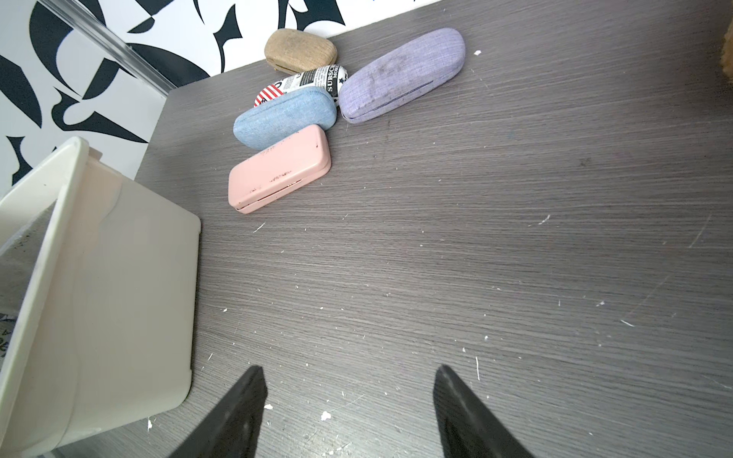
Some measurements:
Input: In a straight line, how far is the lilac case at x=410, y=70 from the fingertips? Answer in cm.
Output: 31.1
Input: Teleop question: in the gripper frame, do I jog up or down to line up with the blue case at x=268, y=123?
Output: up
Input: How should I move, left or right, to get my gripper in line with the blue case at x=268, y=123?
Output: left
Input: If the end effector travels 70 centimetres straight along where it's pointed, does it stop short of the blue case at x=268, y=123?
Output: No.
